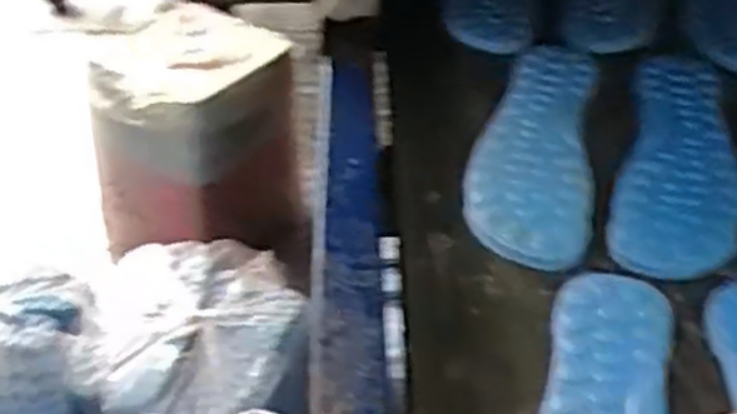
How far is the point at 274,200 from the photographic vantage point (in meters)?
1.39

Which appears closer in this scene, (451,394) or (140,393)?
(451,394)

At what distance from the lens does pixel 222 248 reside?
50.38 inches

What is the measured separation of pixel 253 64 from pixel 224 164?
173 millimetres

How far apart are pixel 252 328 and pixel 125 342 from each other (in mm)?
158

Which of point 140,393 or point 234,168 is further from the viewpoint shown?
point 234,168

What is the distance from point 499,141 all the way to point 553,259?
0.11m

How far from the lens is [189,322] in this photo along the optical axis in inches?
46.54

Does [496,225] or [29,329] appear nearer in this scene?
[496,225]

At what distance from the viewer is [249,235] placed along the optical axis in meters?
1.42

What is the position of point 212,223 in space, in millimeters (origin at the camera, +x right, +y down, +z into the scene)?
(-232, 24, 1427)

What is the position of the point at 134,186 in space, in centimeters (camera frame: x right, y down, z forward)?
(-35.2, -3.0, 145.1)

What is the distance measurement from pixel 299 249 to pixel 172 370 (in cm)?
31.8

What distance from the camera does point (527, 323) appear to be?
1.810 ft

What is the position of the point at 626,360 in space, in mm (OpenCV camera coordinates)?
(140, 84, 522)

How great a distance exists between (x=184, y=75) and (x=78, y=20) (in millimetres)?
785

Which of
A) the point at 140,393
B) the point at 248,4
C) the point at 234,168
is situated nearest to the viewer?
the point at 140,393

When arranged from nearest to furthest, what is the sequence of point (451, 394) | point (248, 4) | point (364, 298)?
1. point (451, 394)
2. point (364, 298)
3. point (248, 4)

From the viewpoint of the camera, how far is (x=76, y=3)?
2071 mm

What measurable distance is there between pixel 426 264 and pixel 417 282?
0.01 m

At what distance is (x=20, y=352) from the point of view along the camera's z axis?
1162 millimetres

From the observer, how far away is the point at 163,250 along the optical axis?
1.31 metres

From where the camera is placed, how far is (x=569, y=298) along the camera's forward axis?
56.2 cm
